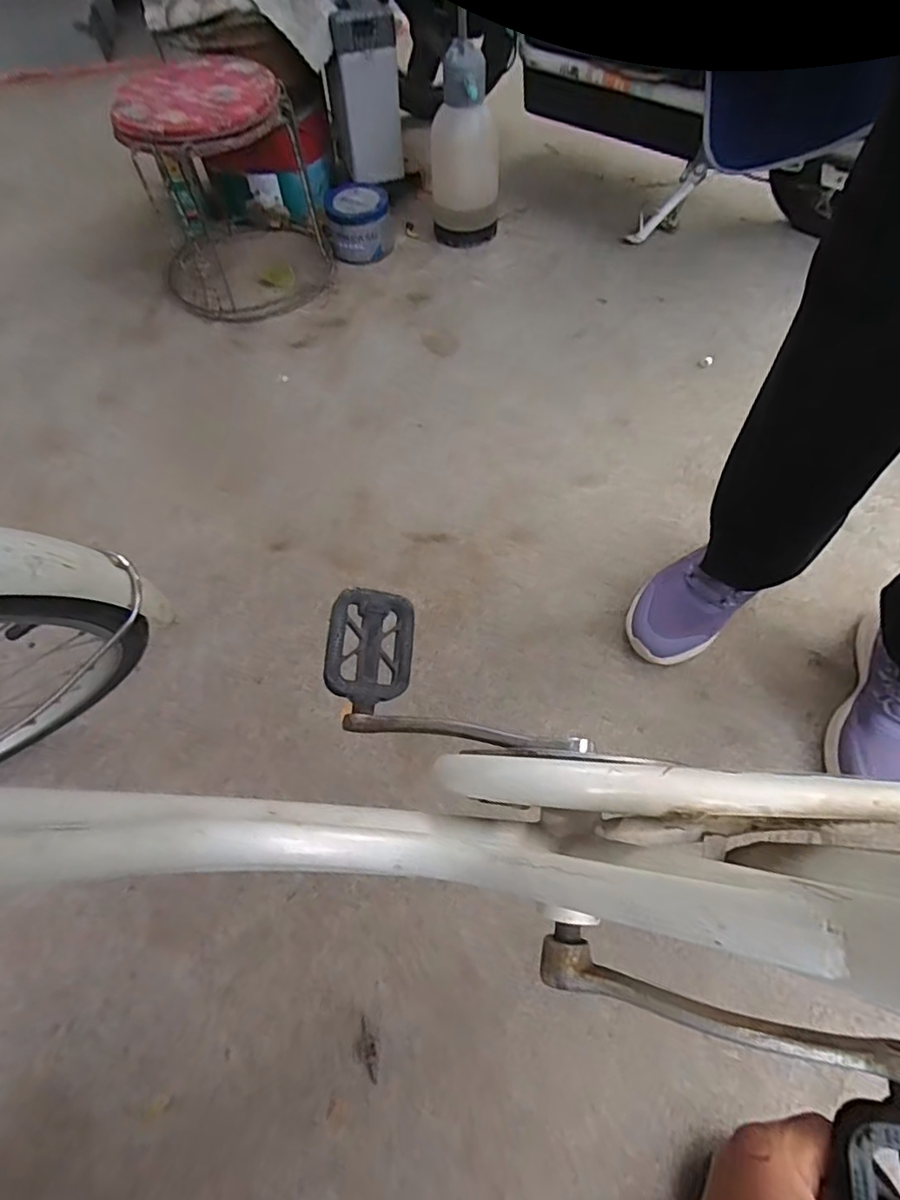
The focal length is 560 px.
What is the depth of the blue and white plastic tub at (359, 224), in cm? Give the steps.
Edge pixels: (358, 183), (358, 265)
Physical size ≈ 16.2 cm
Apparent size = 265 - 183 = 82 px
Depth = focal length · physical size / apparent size = 560 · 16.2 / 82 = 110.6 cm
